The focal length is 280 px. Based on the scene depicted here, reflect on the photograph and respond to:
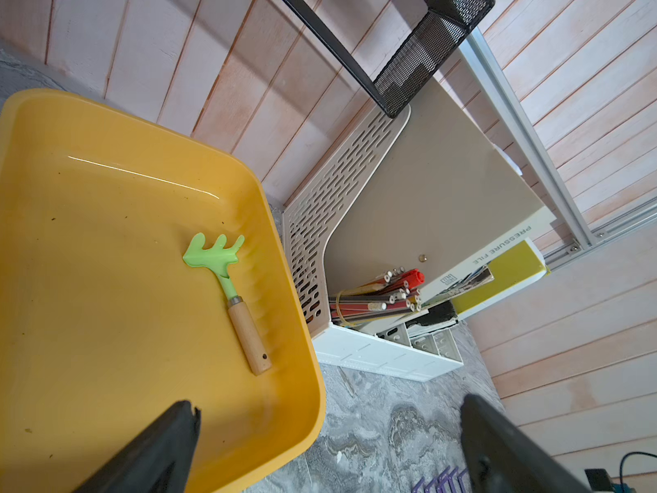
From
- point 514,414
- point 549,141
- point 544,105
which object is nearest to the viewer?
point 544,105

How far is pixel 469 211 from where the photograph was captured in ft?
0.88

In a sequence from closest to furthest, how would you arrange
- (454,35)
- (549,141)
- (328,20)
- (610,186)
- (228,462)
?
(228,462) < (454,35) < (328,20) < (549,141) < (610,186)

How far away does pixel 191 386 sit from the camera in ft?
0.85

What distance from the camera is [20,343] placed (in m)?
0.20

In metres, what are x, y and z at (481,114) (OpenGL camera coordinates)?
(0.275, 0.220, -0.501)

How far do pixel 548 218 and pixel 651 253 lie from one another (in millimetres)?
689

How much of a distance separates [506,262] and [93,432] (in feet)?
1.71

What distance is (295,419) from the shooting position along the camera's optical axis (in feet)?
0.88

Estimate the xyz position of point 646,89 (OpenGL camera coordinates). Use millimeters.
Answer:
(557, 257, -492)

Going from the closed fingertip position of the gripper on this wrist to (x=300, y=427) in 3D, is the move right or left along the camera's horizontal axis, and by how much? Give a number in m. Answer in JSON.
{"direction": "left", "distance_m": 0.026}

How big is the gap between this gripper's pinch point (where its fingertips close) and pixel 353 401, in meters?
0.33

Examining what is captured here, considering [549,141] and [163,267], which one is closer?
[163,267]

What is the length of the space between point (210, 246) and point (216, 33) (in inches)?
10.69

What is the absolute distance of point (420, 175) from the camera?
31.3 centimetres

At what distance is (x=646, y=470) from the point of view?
54.1 centimetres

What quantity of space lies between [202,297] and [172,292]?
31mm

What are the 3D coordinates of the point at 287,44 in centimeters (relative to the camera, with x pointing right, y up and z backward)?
(-5.8, 26.8, -39.8)

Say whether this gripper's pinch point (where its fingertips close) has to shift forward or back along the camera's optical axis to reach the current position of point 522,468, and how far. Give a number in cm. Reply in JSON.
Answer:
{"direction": "back", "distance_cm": 2.9}

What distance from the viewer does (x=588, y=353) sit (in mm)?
658

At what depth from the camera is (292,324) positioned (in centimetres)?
31.3

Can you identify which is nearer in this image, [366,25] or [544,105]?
[366,25]

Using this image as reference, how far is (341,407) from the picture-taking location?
14.45 inches

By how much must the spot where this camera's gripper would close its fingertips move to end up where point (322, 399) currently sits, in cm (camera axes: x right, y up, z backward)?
(-0.5, -8.8, -17.3)

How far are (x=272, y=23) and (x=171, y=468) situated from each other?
1.502ft

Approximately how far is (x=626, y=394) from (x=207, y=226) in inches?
35.49

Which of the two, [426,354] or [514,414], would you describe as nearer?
[426,354]
